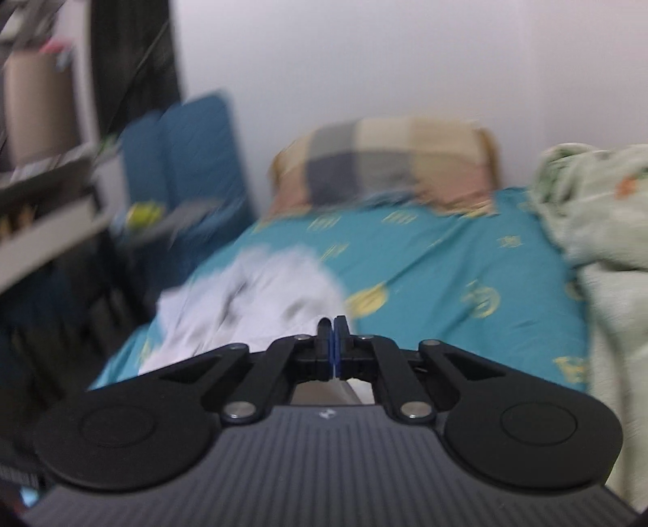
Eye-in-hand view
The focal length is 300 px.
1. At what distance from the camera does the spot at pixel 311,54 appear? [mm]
1009
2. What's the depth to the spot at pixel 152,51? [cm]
118.6
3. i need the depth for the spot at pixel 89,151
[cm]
59.7
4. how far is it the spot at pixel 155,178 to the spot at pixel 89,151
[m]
0.669
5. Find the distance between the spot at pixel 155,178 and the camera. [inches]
48.8
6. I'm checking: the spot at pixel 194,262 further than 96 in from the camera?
No.
